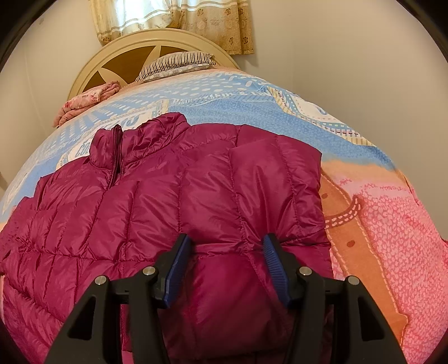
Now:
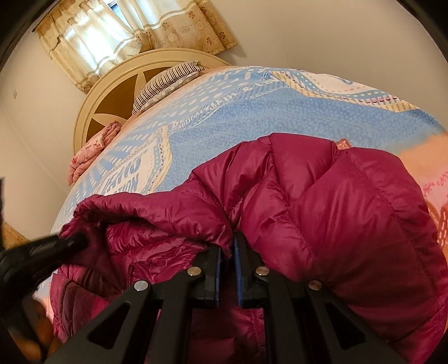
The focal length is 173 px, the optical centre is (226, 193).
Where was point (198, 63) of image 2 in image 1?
[212, 57]
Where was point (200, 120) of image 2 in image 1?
[197, 104]
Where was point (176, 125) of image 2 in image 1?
[176, 101]
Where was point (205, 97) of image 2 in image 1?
[207, 88]
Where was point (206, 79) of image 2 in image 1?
[213, 74]
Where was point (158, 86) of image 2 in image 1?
[169, 63]
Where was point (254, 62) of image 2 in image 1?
[261, 74]
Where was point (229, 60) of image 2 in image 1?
[241, 64]
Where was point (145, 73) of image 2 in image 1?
[162, 47]
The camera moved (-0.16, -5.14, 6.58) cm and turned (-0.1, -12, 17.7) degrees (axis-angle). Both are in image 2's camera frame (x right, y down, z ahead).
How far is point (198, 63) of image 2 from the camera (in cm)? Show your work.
Match in image 1: (212, 57)
Lens distortion: too large to triangulate
Estimated depth ~ 114.1 cm
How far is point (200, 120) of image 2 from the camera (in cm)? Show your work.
Match in image 1: (197, 104)
Lens distortion: too large to triangulate
Estimated depth ~ 30.6 cm
